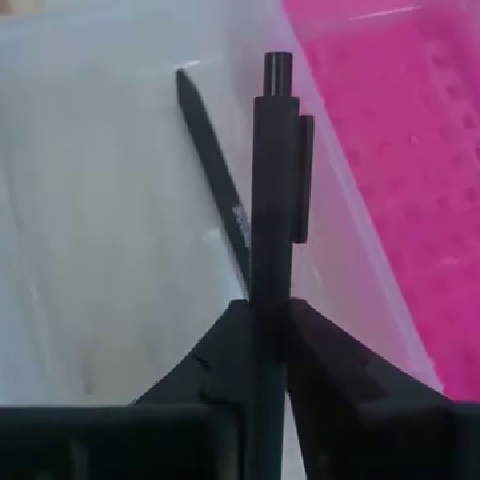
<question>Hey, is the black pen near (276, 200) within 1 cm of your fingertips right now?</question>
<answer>no</answer>
